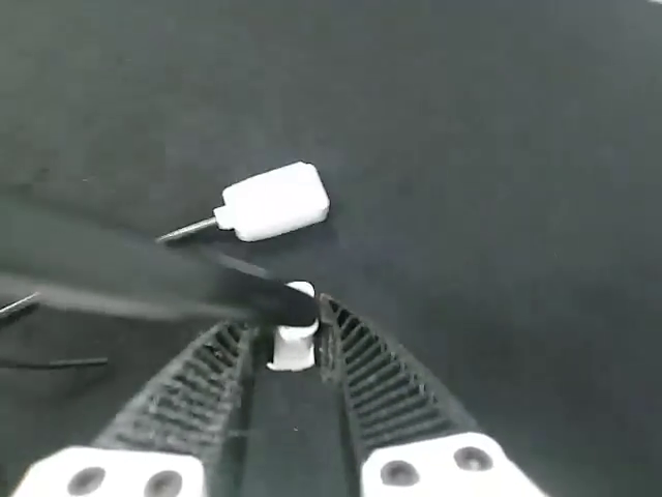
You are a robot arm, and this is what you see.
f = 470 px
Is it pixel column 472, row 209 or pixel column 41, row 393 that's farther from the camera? Pixel column 472, row 209
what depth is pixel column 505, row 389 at Roughly 24 centimeters
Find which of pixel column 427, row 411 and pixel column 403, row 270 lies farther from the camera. Pixel column 403, row 270
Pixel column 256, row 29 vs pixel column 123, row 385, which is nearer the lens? Pixel column 123, row 385
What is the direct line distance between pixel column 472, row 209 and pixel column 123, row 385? Roughly 21 centimeters
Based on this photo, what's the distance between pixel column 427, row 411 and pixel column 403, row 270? Roughly 17 centimeters
